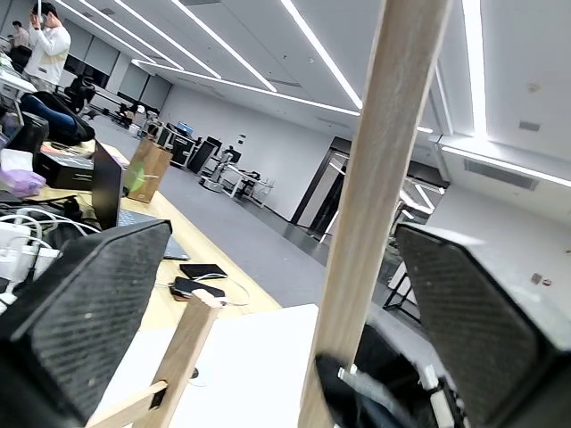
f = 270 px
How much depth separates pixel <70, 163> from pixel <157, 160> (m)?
0.236 m
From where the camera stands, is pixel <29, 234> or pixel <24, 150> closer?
pixel <29, 234>
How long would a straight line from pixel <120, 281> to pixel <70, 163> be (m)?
1.215 m
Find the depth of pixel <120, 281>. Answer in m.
0.067 m
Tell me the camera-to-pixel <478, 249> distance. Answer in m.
0.064 m
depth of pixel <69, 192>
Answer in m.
0.981 m
